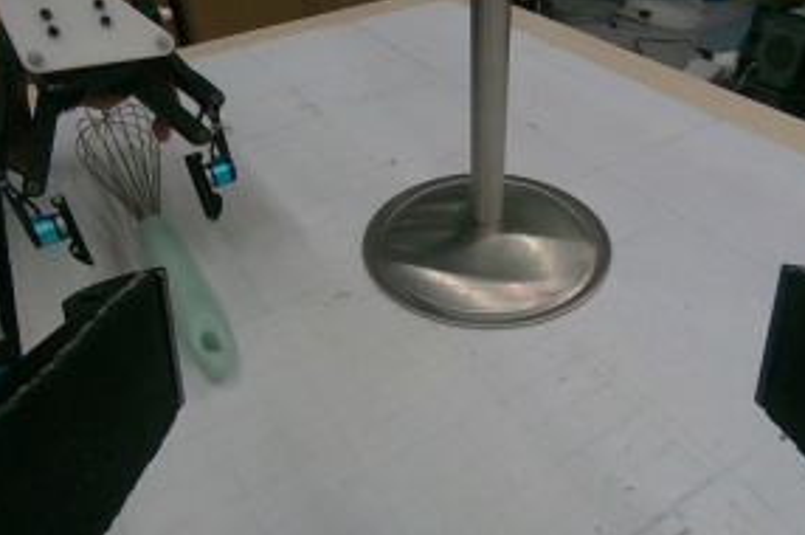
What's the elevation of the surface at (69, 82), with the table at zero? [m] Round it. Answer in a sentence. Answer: Its height is 0.12 m.
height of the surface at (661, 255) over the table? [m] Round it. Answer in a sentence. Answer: Its height is 0.00 m.
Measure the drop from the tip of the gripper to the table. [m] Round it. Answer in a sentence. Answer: I'd estimate 0.15 m.
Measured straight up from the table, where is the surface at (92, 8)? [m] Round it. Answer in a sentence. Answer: Its height is 0.15 m.
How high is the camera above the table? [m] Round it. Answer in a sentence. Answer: It's 0.23 m up.
